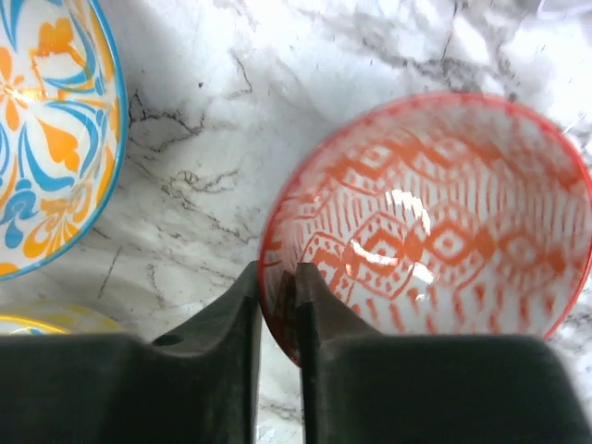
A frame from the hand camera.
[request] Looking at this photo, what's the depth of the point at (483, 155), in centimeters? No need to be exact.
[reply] About 15 cm.
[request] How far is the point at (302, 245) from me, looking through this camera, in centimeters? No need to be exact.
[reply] About 15 cm.
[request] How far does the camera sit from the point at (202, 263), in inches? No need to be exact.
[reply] About 7 in.
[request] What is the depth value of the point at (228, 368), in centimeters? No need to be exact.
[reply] About 6 cm.
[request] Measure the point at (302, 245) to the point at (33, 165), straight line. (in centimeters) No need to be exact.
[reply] About 11 cm.
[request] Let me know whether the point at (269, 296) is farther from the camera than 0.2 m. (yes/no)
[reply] No.
